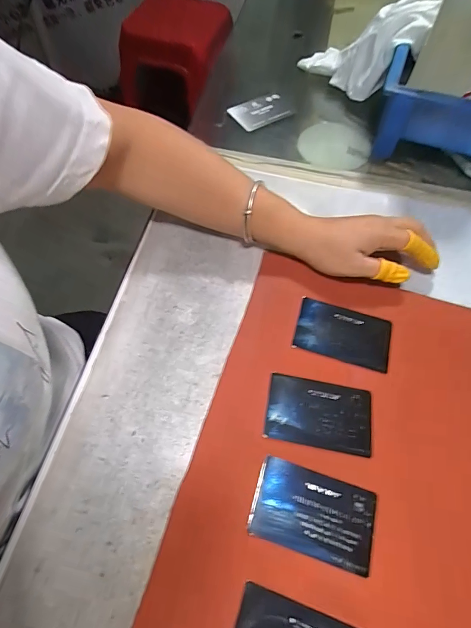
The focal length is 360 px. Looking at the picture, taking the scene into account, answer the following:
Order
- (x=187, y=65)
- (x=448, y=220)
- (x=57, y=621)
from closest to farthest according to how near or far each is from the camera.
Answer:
1. (x=57, y=621)
2. (x=448, y=220)
3. (x=187, y=65)

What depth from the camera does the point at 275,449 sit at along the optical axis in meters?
0.280

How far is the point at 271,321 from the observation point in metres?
0.334

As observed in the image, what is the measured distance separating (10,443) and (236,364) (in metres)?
0.173

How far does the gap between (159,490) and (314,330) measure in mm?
182

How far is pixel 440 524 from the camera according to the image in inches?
10.74

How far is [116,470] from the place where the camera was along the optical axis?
0.273m

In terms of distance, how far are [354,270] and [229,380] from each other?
15.3 centimetres

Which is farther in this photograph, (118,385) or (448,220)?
(448,220)

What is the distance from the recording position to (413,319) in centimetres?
34.0

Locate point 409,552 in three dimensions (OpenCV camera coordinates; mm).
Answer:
(121, 166, 261)

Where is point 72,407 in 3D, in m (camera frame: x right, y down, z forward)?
(-0.135, 0.077, 0.295)

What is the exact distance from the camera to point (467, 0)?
31.8 centimetres

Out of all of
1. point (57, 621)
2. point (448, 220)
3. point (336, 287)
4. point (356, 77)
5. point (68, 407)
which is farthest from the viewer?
point (356, 77)

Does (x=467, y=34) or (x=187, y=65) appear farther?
(x=187, y=65)

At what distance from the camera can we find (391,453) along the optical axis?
0.933 ft

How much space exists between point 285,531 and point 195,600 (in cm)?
7.1

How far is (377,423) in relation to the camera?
0.293m

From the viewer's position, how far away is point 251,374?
1.011 feet

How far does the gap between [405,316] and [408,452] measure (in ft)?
0.393

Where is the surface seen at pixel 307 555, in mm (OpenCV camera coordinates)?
(48, 162, 250)

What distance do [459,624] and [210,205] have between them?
365 mm

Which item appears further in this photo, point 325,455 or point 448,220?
point 448,220
